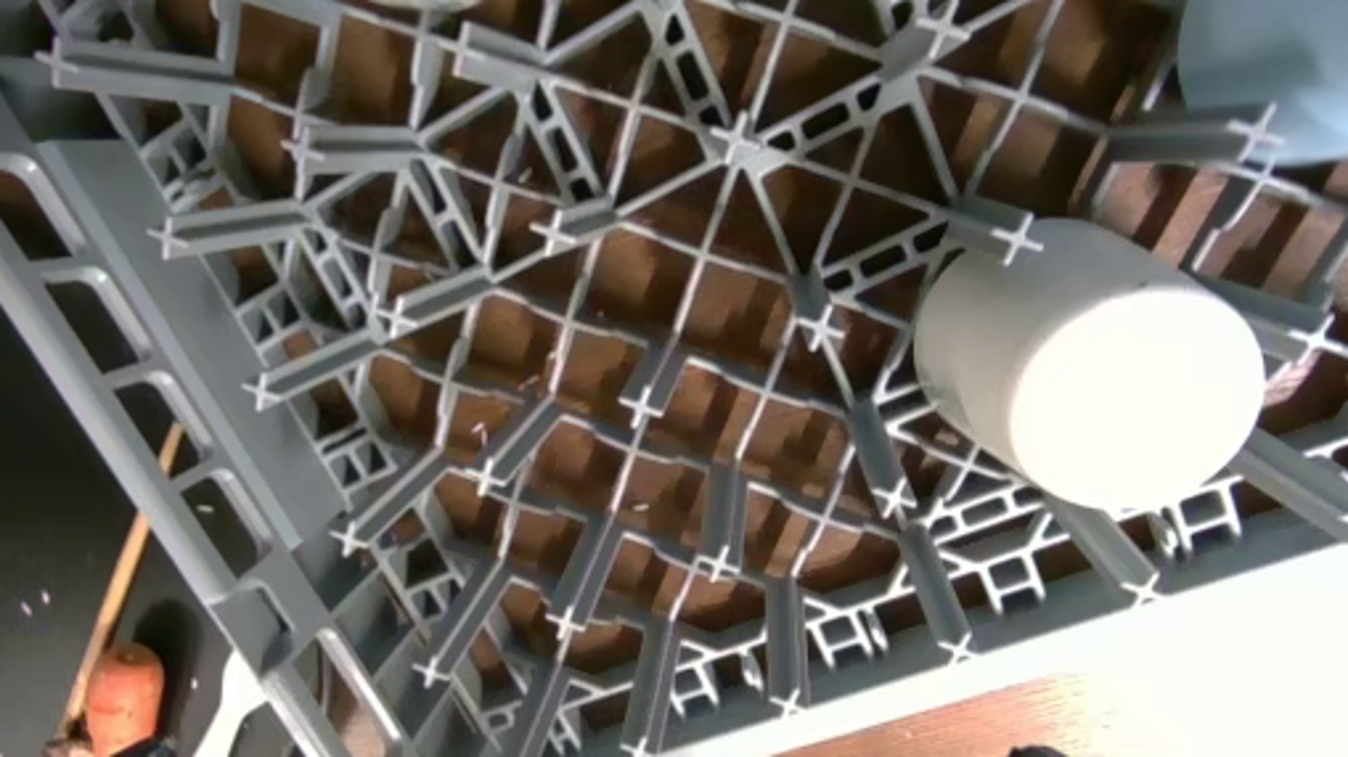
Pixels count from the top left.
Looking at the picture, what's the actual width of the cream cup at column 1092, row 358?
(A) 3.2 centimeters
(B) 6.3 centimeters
(B)
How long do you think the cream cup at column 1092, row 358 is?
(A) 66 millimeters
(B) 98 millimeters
(B)
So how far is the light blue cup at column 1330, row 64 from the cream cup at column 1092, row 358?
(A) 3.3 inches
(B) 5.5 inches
(A)
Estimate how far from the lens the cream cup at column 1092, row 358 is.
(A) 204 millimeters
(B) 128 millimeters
(A)
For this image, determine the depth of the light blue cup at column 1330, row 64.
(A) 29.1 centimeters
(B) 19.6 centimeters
(B)
